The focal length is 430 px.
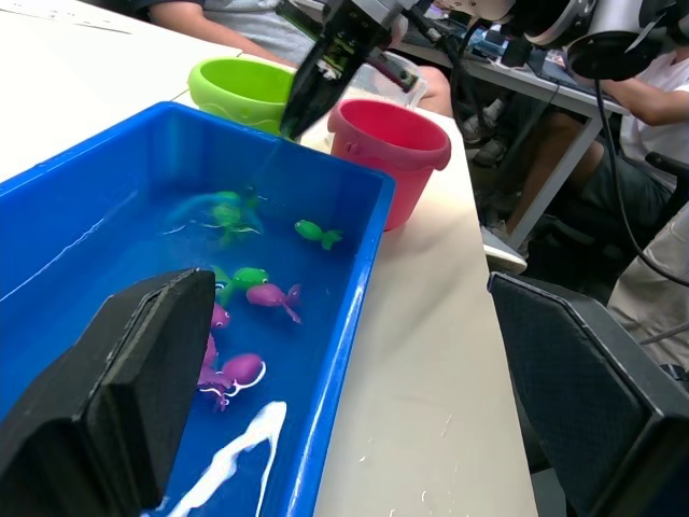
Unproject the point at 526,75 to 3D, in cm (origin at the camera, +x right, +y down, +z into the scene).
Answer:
(51.8, -51.1, 116.9)

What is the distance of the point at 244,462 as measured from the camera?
0.20m

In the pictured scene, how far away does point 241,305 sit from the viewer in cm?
27.4

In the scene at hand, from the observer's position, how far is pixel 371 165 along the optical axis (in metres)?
0.35

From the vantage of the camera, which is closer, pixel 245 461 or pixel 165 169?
pixel 245 461

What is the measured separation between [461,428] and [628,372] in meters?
0.23

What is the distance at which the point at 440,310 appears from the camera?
0.35 m

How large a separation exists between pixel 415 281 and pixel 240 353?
0.19m

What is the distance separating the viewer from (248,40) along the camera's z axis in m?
0.90

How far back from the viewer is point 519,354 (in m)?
0.09

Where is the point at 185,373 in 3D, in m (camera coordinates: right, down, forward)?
(-0.029, 0.021, 0.077)

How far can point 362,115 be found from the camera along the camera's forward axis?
1.377 ft

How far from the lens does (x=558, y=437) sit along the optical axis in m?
0.07

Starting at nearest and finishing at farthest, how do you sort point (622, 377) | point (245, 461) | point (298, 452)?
point (622, 377) → point (298, 452) → point (245, 461)

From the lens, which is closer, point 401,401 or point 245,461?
point 245,461

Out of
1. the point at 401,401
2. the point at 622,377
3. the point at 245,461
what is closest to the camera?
the point at 622,377

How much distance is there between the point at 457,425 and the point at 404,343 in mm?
68

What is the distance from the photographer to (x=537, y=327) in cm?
7.8

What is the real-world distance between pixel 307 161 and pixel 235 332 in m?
0.15

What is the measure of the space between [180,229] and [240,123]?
98mm

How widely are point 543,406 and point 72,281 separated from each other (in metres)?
0.27

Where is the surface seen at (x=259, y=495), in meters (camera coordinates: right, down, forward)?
(-0.038, 0.109, 0.192)

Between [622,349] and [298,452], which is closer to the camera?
[622,349]
